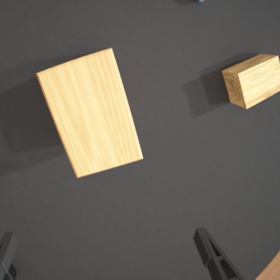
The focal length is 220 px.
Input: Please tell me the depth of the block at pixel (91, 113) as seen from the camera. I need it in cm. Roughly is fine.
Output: Looks like 12 centimeters.
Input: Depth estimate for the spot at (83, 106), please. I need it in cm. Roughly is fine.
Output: It's roughly 12 centimeters from the lens.
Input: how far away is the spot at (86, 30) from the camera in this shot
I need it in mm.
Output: Its depth is about 159 millimeters.
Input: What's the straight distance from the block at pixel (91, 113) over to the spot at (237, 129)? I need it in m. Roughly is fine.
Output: About 0.17 meters.
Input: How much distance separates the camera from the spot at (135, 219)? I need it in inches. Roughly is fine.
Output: About 9 inches.
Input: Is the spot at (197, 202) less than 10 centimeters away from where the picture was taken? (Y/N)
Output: N
